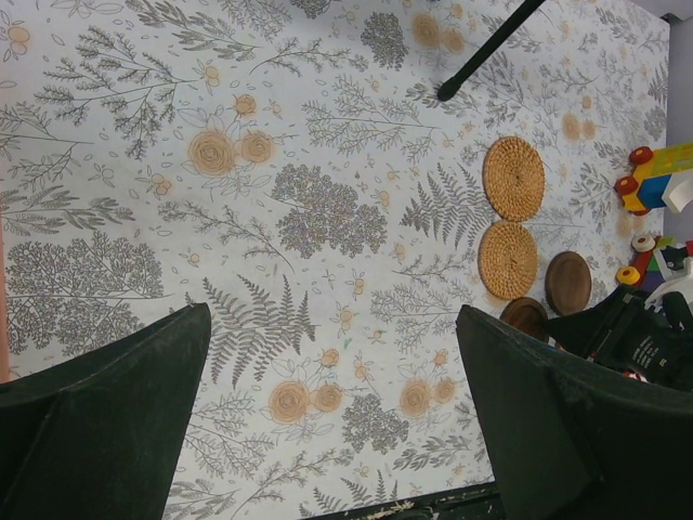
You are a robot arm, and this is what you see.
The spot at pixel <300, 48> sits 41 centimetres from the camera.
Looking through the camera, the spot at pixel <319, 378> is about 41 centimetres away.
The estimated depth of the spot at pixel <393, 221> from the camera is 45 centimetres.
